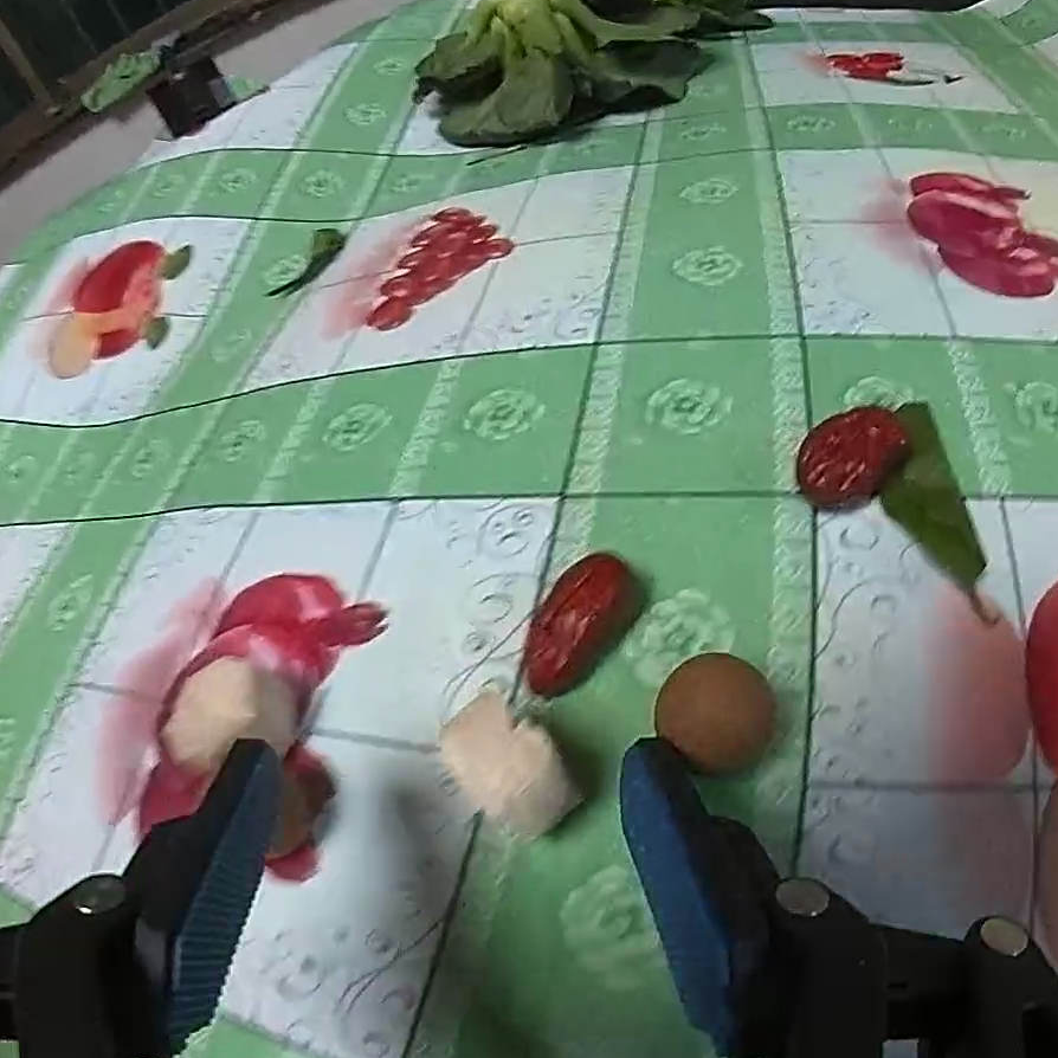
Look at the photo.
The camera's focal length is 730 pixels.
Operator: If this photo were turned upside down, would the loose green leaf show up to the right or left of the brown round fruit near x=714, y=715?
A: left
B: right
Robot: A
Operator: The brown round fruit near x=714, y=715 never gets reached by a sideways scan starting at the image centre if the scan goes which way, right or left?
A: left
B: right
Robot: A
Operator: If the loose green leaf were nudged slightly to the right from the camera's view, would the loose green leaf and the pale chunk end up closer together or further apart?
A: closer together
B: further apart
Robot: B
